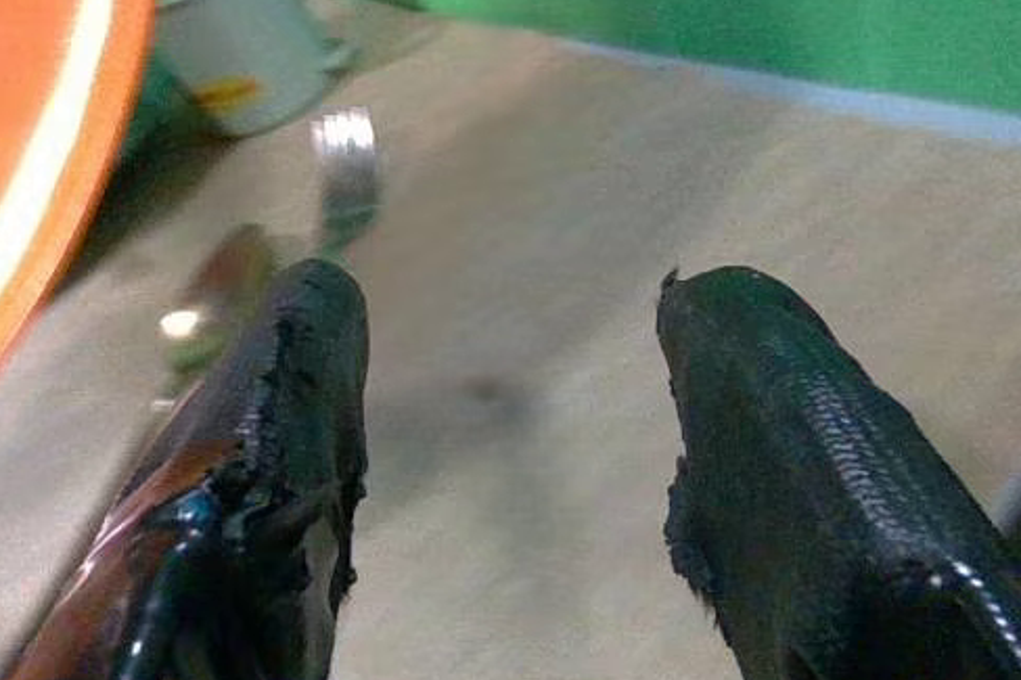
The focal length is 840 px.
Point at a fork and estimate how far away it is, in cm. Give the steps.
Position in the image: (346, 155)
Endpoints: (320, 181), (379, 175)
Size in the image = sqrt((379 - 320)^2 + (181 - 175)^2) = 59 px
Actual size ≈ 2.6 cm
Distance = focal length * actual size / size in the image = 840 * 2.6 / 59 = 37.0 cm
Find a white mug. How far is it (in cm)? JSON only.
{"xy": [237, 21], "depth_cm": 38.3}
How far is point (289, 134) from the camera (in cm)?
40.4
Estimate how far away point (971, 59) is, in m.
0.245
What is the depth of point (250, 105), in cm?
40.4
